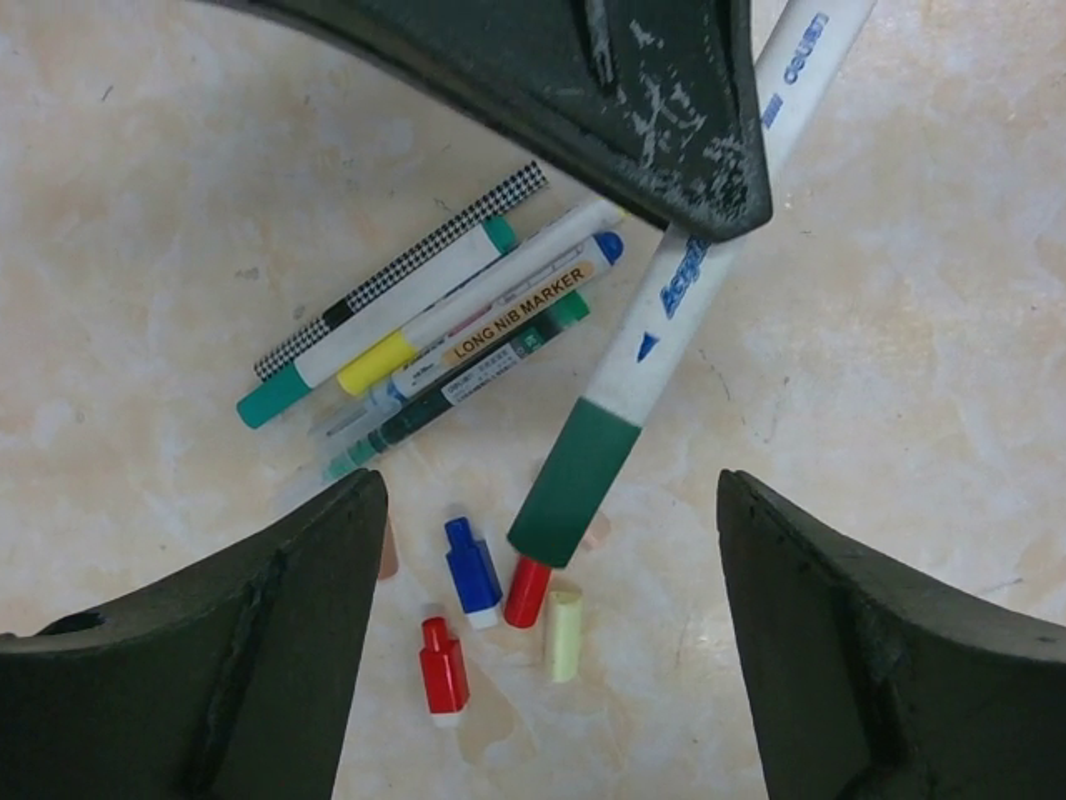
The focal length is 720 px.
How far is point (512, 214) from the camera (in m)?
0.25
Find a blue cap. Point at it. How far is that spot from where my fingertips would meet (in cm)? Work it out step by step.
Where the fingertips would meet: at (549, 493), depth ≈ 14.9 cm
Blue cap: at (472, 565), depth ≈ 25.7 cm
Forward = object depth − fingertip depth = 25.7 − 14.9 = 10.8 cm
Right of the fingertips ≈ -2.8 cm
Down from the fingertips ≈ 4.0 cm
Straight-line distance = √(forward² + right² + down²) = √(10.8² + (-2.8)² + 4.0²) = 11.9 cm
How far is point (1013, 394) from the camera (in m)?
0.23
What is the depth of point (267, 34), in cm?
26.1
